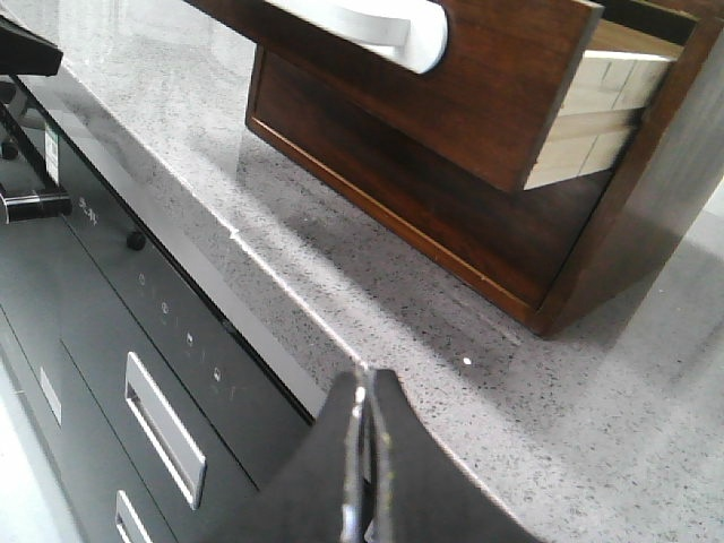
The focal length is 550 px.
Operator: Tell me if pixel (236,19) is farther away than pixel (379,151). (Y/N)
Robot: N
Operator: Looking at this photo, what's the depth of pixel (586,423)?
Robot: 30.5 cm
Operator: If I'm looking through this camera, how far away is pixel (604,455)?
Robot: 28.8 cm
